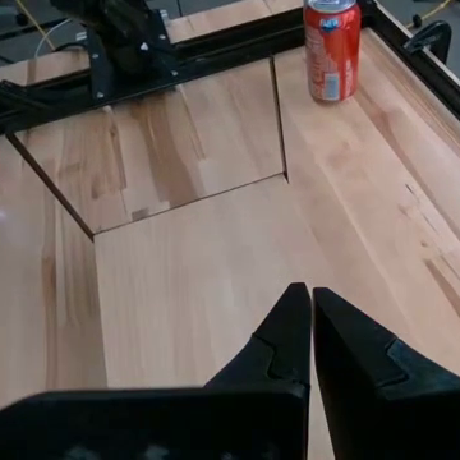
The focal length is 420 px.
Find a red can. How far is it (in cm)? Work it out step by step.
Location: (332, 88)
Opposite edges: (307, 51), (358, 51)
Apparent size = 358 − 307 = 51 px
True size ≈ 6.1 cm
Depth = focal length × true size ÷ apparent size = 420 × 6.1 ÷ 51 = 50.2 cm
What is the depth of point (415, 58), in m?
0.569
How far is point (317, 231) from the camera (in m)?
0.433
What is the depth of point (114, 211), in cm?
47.8
